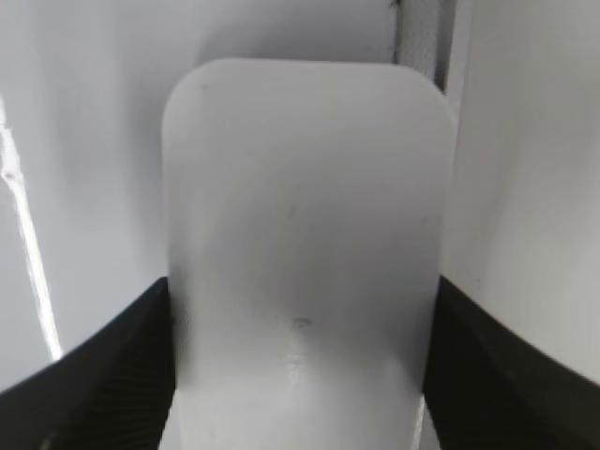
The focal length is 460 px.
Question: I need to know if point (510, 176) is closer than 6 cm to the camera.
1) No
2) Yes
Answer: 1) No

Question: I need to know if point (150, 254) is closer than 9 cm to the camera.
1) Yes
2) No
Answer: 2) No

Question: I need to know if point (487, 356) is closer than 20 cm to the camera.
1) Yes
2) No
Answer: 1) Yes

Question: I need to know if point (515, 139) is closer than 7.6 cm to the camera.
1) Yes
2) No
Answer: 2) No

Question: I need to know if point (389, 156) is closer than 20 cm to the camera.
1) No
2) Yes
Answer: 2) Yes

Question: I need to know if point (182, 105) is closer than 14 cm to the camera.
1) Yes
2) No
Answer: 1) Yes

